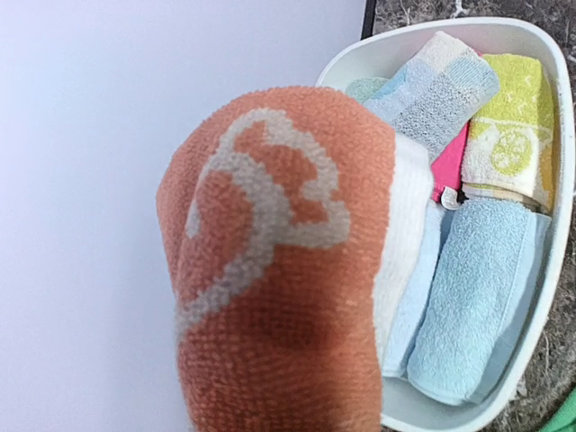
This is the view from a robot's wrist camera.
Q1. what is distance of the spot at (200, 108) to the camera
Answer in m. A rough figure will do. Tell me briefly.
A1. 0.28 m.

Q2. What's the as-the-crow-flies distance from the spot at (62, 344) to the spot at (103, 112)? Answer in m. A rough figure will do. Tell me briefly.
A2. 0.21 m

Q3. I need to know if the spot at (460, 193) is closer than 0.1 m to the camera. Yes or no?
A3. No

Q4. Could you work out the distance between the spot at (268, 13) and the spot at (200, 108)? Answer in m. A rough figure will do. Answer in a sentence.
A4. That's roughly 0.16 m.

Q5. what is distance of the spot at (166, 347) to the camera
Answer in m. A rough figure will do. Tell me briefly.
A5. 0.28 m, roughly.

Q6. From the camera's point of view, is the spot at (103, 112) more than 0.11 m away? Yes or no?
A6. Yes

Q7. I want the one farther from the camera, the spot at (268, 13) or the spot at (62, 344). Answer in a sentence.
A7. The farther one is the spot at (268, 13).

